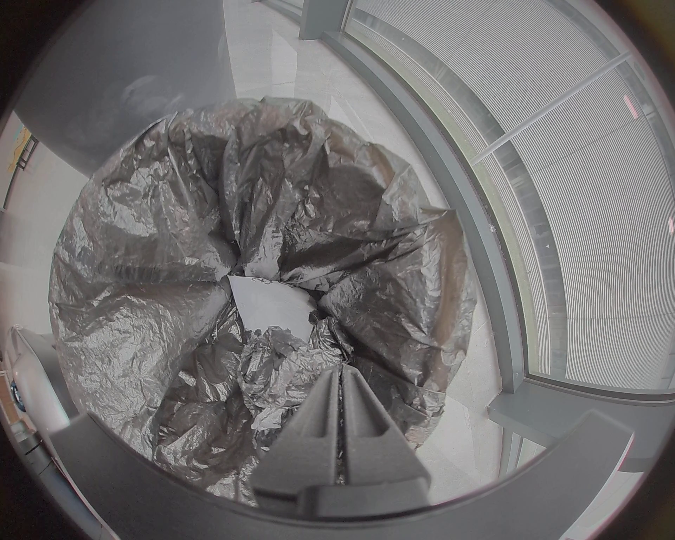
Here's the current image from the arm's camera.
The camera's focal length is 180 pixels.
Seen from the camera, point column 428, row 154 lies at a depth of 13.9 inches.
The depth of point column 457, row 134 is 13.0 inches.
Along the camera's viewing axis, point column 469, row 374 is 12.9 inches out.
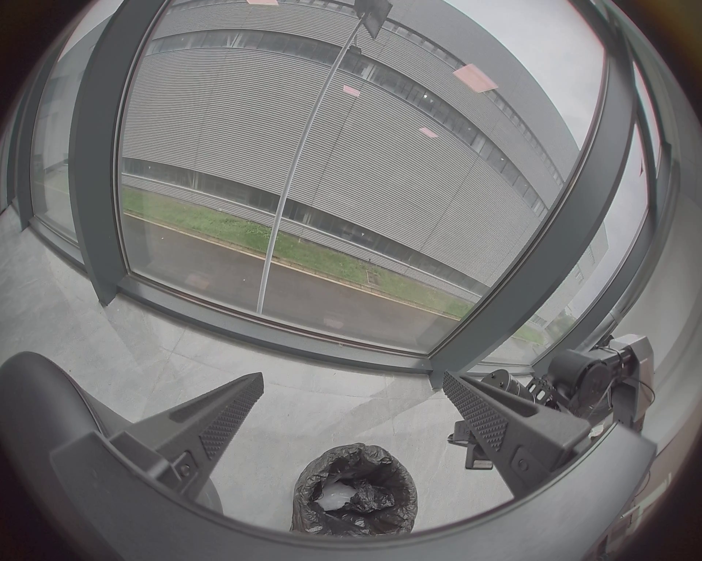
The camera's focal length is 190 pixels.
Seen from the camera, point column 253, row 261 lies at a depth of 20.1 inches.
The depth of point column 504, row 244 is 20.8 inches.
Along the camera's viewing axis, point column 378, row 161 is 15.1 inches out.
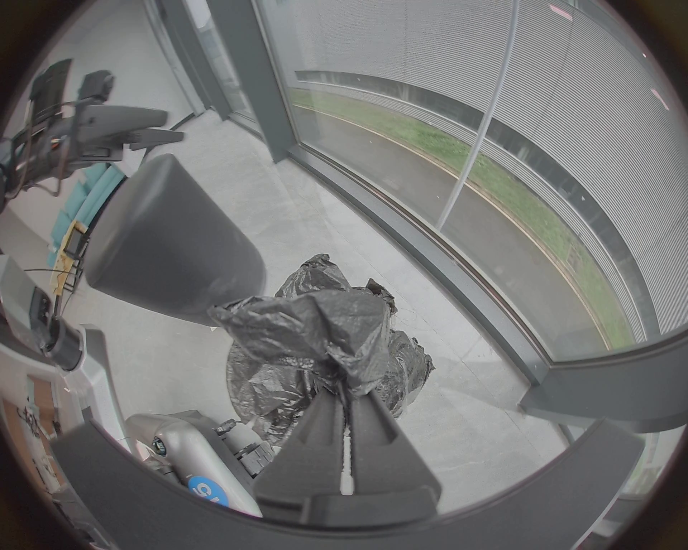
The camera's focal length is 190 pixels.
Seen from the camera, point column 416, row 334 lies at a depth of 18.9 inches.
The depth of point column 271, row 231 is 26.2 inches.
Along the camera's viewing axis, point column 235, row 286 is 17.0 inches out.
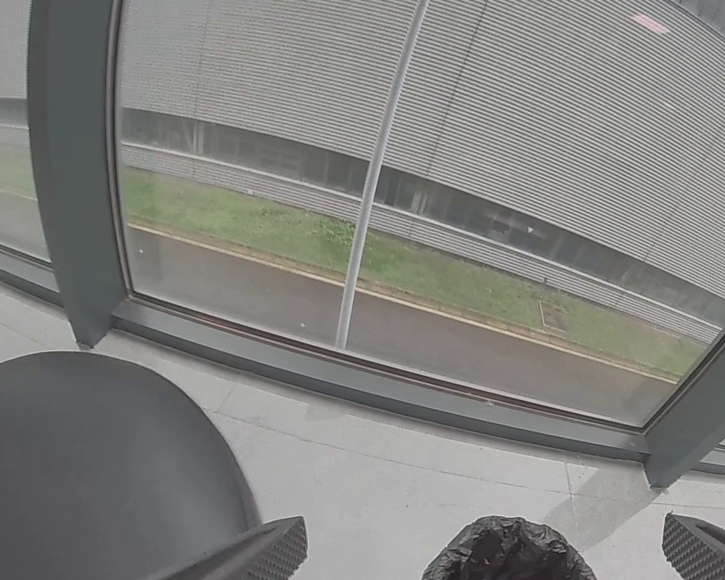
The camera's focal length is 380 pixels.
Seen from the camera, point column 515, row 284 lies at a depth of 26.6 inches.
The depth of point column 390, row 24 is 20.4 inches.
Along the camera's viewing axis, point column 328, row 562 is 20.8 inches out.
